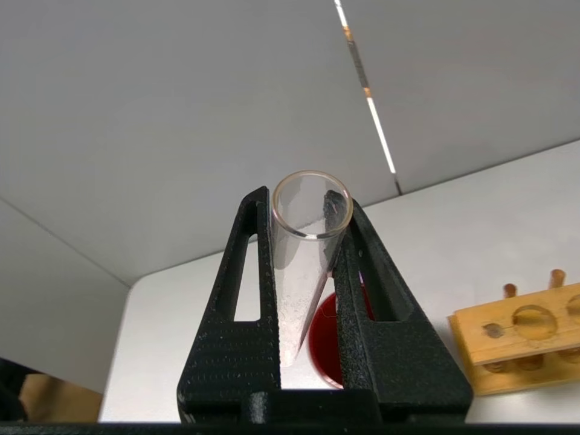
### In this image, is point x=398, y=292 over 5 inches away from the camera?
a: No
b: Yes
a: No

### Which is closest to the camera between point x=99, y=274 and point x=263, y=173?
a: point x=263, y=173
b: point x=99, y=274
a: point x=263, y=173

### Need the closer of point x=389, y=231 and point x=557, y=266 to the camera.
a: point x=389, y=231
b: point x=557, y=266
b: point x=557, y=266

